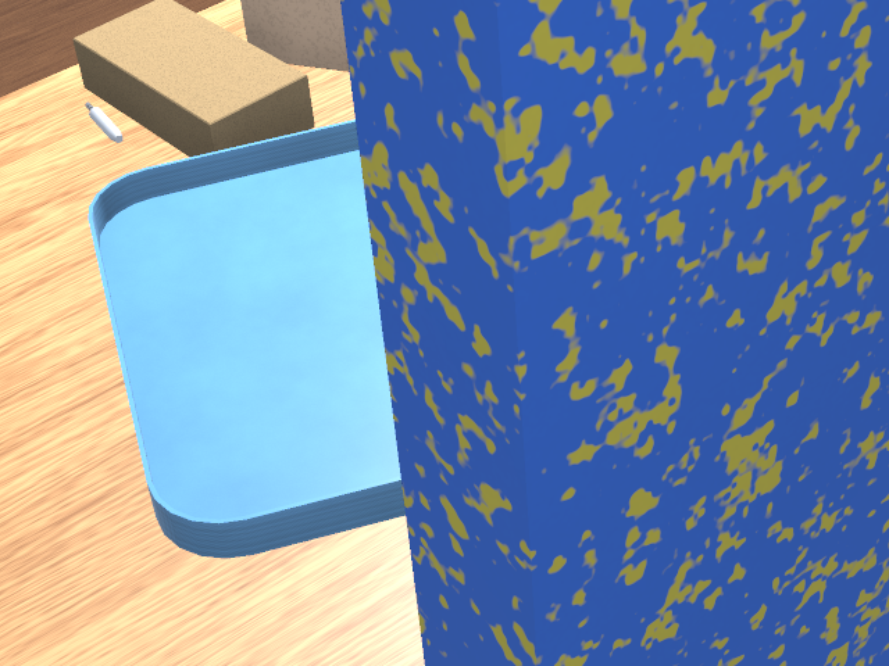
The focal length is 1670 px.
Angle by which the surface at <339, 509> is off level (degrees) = 90
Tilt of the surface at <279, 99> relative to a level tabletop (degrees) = 89
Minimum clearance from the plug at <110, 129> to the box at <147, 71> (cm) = 1.1
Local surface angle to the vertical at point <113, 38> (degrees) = 90
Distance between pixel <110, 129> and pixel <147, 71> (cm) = 4.5
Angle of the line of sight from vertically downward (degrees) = 50
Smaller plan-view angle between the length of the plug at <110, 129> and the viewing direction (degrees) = 29
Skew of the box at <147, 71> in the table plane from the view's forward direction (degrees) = 38
